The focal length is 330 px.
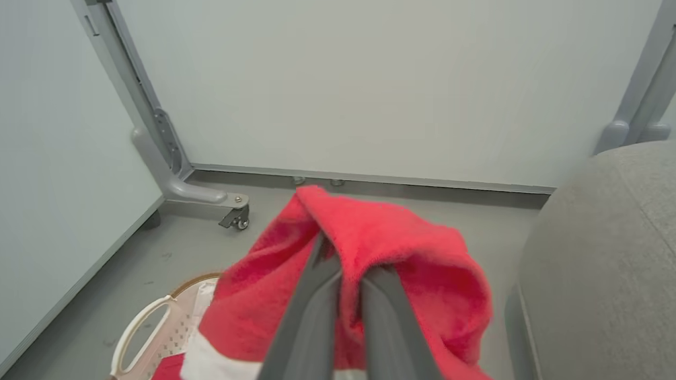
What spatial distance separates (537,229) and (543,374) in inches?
6.81

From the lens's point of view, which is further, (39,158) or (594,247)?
(39,158)

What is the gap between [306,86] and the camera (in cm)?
66.9

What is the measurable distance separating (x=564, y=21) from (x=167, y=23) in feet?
2.34

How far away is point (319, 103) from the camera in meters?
0.69

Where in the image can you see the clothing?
(393, 236)

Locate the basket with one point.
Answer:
(140, 332)

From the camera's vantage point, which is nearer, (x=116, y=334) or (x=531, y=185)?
(x=116, y=334)

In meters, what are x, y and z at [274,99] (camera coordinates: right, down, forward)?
(-0.135, -0.193, 0.704)

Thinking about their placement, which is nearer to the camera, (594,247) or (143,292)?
(594,247)

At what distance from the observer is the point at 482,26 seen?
53.2cm

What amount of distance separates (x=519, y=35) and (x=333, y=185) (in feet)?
1.74

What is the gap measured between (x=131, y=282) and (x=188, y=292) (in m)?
0.30

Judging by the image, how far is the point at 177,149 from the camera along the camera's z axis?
849 mm

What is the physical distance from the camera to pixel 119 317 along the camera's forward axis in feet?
2.05

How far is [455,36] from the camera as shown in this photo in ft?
1.81

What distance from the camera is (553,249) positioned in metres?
0.37

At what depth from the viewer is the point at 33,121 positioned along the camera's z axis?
50.3 centimetres

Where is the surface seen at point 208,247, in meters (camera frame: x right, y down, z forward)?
(-0.295, 0.131, 0.749)
